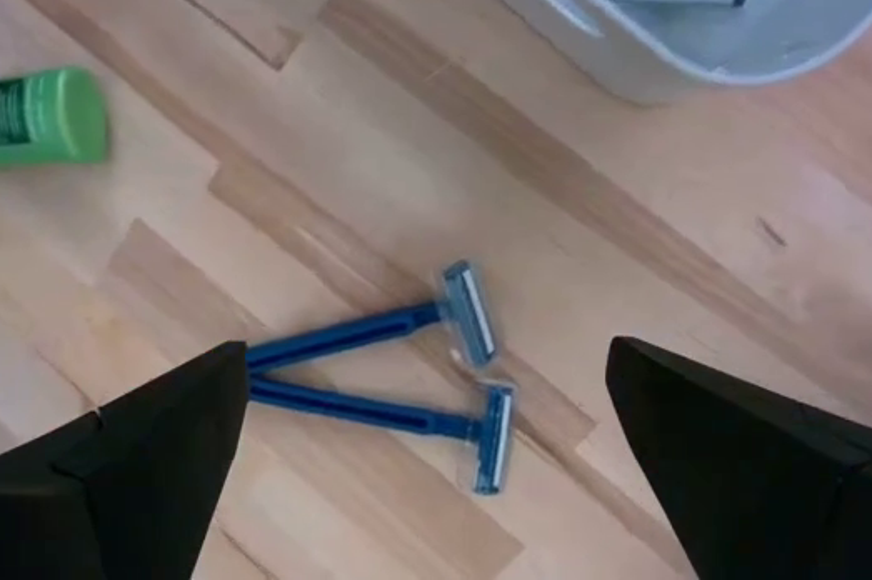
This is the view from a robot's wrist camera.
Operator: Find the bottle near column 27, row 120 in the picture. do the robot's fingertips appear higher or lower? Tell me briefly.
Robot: In the picture, the robot's fingertips appear lower than the bottle near column 27, row 120.
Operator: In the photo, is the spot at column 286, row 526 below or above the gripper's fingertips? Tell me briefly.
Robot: In the photo, the spot at column 286, row 526 is below the gripper's fingertips.
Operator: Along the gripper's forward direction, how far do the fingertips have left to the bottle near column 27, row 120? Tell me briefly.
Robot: Roughly 0.127 m ahead of the tips.
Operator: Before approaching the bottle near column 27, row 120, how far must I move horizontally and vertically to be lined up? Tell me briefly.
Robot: 0.154 m to the left and 0.039 m up, roughly.
